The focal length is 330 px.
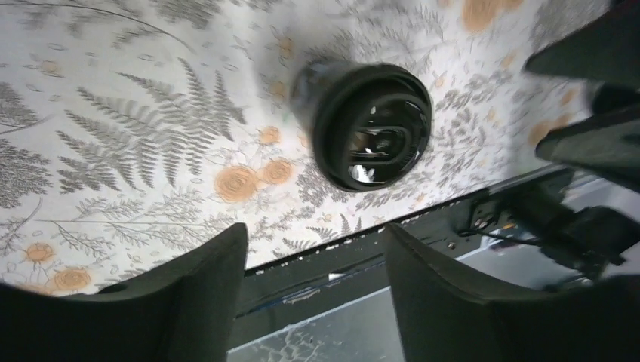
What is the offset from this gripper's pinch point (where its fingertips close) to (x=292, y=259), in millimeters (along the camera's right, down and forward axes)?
(-33, 71, 241)

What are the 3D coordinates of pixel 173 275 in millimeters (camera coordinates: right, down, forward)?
(-38, 24, 84)

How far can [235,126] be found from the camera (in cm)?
28.3

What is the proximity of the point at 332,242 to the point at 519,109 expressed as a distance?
288mm

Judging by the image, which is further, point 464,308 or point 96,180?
point 96,180

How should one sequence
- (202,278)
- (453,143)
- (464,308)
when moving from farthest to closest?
(453,143)
(202,278)
(464,308)

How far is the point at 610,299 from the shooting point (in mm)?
37

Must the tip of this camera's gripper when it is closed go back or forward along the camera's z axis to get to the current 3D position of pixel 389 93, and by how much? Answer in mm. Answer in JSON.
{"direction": "forward", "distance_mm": 40}

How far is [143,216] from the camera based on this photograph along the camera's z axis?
0.293m

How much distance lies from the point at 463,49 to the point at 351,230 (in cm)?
23.5

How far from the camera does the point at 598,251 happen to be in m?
0.374

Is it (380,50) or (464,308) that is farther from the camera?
(380,50)

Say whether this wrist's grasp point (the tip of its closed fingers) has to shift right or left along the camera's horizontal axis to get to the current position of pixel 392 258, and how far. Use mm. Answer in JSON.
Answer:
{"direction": "right", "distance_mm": 31}

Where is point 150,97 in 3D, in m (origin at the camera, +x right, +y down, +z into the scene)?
(-0.131, -0.067, 0.247)

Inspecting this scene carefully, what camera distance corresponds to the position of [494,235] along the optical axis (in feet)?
1.676

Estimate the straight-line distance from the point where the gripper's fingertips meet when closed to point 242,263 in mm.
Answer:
37

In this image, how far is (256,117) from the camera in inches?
11.24

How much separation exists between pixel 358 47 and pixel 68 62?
0.220 meters

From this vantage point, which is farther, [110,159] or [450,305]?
[110,159]

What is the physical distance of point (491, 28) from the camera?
0.328 metres

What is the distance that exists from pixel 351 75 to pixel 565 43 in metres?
0.144

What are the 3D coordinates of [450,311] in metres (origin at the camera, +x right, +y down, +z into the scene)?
(0.029, 0.029, 0.074)

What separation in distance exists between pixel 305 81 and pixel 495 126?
263 mm

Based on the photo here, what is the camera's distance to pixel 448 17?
30.4 cm

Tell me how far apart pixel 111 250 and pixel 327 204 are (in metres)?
0.217

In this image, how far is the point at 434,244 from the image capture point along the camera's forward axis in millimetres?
476

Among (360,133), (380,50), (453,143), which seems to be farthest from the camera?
(453,143)
